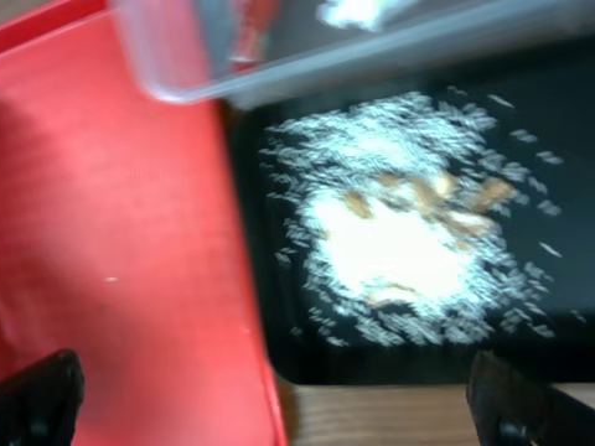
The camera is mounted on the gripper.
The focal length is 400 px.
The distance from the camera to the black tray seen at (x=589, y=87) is 224 mm.
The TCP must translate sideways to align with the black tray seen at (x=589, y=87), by 176 mm right.
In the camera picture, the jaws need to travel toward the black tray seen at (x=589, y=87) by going up.
